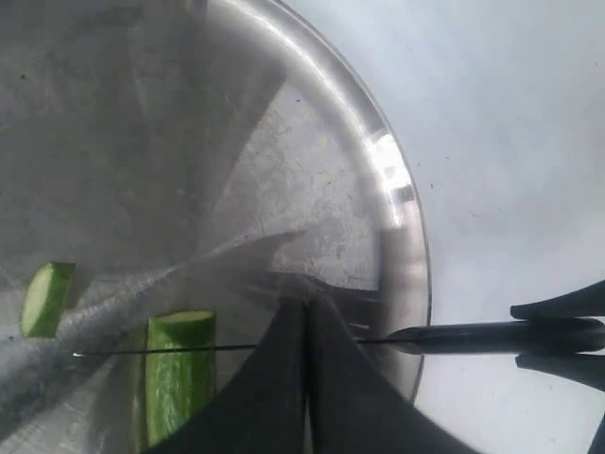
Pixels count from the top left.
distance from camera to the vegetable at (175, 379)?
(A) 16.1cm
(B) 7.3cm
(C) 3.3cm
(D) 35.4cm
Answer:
A
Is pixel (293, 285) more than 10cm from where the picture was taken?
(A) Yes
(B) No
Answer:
A
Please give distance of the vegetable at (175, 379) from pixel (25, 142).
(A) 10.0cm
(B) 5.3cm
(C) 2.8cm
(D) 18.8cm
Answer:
A
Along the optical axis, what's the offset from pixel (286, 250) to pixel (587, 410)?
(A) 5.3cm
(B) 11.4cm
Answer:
B
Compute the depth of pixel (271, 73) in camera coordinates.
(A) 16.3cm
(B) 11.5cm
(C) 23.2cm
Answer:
C
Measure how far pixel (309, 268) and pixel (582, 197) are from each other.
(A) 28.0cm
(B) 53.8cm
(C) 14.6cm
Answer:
A
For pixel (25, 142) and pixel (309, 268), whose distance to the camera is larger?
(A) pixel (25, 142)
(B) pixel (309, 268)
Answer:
B
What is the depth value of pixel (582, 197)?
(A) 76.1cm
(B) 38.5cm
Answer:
B
